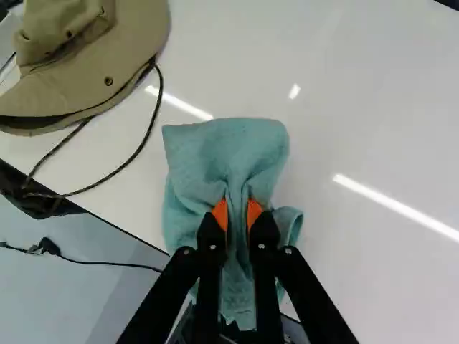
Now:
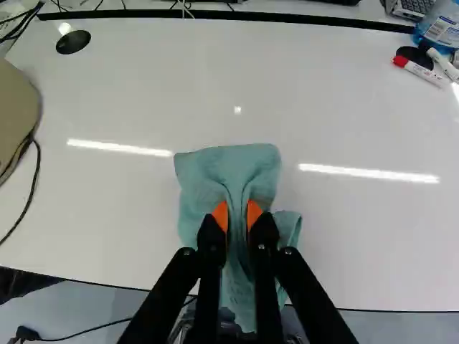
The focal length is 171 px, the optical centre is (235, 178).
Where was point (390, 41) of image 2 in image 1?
out of view
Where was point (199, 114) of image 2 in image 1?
[371, 103]
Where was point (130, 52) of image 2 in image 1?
out of view
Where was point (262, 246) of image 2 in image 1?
on the gripper
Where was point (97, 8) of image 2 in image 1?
out of view
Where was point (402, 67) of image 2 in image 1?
out of view
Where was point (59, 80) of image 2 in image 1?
out of view
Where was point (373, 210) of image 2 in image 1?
out of view
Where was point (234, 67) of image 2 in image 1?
[421, 56]
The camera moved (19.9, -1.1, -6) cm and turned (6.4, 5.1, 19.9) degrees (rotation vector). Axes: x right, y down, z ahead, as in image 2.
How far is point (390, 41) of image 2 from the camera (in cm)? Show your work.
Same point in image 1: out of view, so can't triangulate
Depth: about 39.6 cm
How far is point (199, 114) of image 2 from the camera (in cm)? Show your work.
Same point in image 1: (371, 103)
Lens distortion: small
With the camera's turn undone = (371, 103) rotated by (-6.4, -5.1, -19.9) degrees = (316, 93)
Parallax in x = 316 - 199 = 117 px
Pixels from centre = 316 - 235 = 81 px
Depth = (focal length * move right - pixels from centre * move ahead) / parallax = (171 * 19.9 - 81 * (-6)) / 117 = (3402.9 - (-486)) / 117 = 3888.9 / 117 = 33.2 cm
